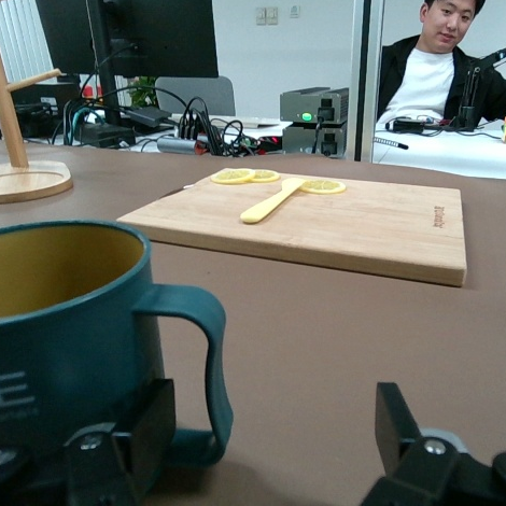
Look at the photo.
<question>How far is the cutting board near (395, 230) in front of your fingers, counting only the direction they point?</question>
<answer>0.23 metres</answer>
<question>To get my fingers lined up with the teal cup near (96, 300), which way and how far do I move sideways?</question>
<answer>left: 0.05 metres</answer>
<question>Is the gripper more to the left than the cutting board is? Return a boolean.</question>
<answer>true</answer>
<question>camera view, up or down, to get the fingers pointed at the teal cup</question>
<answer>up</answer>
